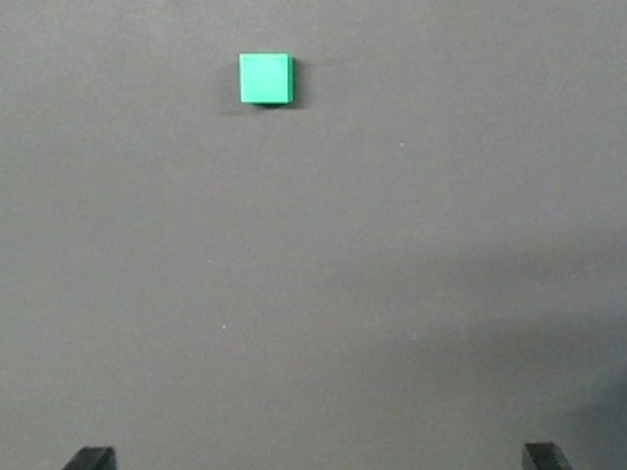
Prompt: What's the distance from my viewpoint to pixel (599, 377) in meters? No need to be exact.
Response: 0.57

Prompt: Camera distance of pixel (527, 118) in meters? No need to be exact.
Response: 0.53

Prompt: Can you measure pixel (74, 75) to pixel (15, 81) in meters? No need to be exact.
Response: 0.05

